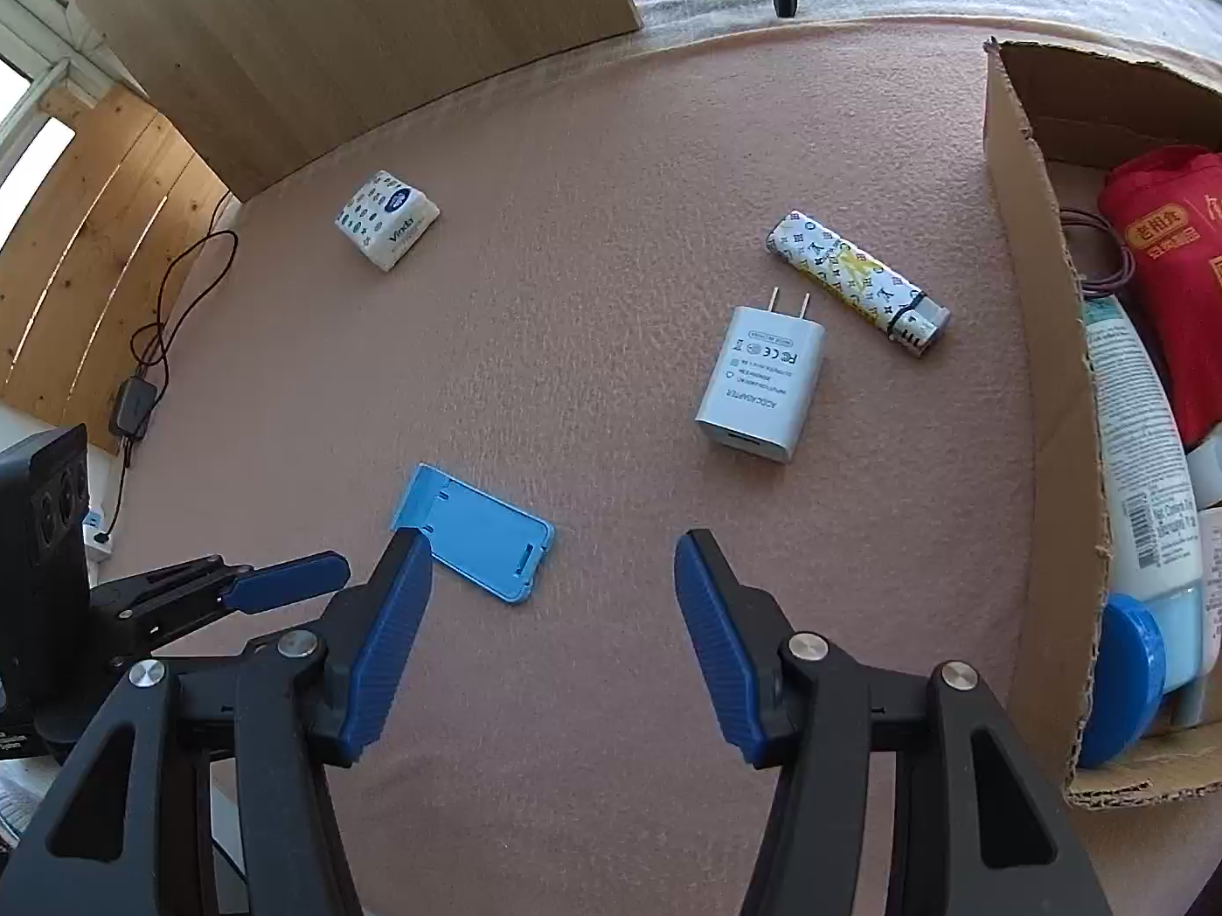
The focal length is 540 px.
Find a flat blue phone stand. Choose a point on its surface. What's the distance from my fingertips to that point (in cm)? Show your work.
Where the fingertips would meet: pixel (555, 550), depth ≈ 12.9 cm
Flat blue phone stand: pixel (475, 530), depth ≈ 22.8 cm
Ahead = object depth - fingertip depth = 22.8 - 12.9 = 9.9 cm
Right of the fingertips ≈ -3.4 cm
Down from the fingertips ≈ 1.9 cm
Straight-line distance = √(ahead² + right² + down²) = √(9.9² + (-3.4)² + 1.9²) = 10.6 cm
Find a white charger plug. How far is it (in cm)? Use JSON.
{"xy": [760, 383], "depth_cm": 17.3}
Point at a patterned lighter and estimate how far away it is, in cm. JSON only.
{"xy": [854, 281], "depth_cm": 18.1}
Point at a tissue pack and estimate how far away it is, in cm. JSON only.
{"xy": [385, 218], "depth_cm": 32.3}
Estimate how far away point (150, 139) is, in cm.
54.2
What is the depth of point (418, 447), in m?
0.268
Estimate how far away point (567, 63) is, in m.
0.361
